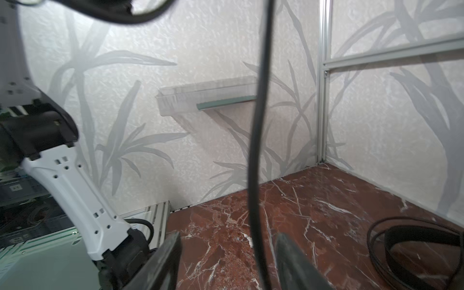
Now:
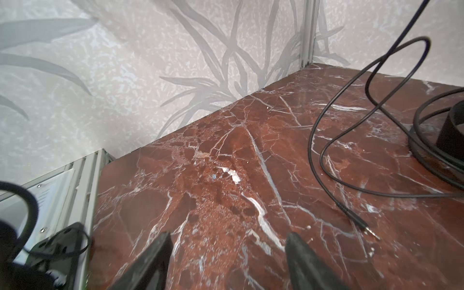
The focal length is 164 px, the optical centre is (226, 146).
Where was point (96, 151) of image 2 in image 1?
[164, 202]
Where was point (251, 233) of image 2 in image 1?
[255, 280]
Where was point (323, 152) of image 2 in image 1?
[311, 239]
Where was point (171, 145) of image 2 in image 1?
[213, 209]
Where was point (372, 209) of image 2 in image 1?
[330, 285]
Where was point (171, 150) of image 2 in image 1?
[212, 212]
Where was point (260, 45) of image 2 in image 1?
[282, 146]
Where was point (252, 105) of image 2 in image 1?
[272, 190]
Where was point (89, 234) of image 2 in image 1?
hidden
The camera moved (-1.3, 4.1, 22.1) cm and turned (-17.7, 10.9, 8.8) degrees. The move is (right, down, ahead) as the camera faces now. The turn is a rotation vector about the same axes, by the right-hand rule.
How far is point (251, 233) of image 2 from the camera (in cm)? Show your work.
Match in image 1: (255, 280)
Lens distortion: small, but non-square pixels can throw off triangulation
Depth by eye ≈ 20.9 cm
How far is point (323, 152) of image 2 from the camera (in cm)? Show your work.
Match in image 1: (311, 239)
Lens distortion: small, but non-square pixels can throw off triangulation
Depth by eye ≈ 27.8 cm
